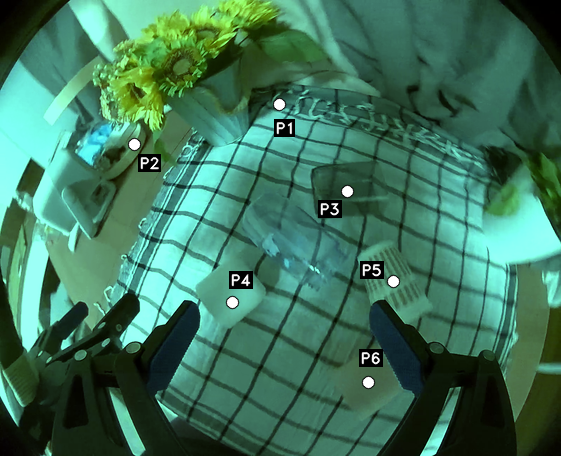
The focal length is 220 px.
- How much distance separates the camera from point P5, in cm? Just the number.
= 20.5
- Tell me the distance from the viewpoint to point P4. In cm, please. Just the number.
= 22.7
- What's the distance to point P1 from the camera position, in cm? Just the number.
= 37.3
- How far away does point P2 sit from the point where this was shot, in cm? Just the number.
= 40.5
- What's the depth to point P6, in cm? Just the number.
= 17.0
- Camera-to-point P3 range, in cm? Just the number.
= 25.7
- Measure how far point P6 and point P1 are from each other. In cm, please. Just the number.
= 47.1
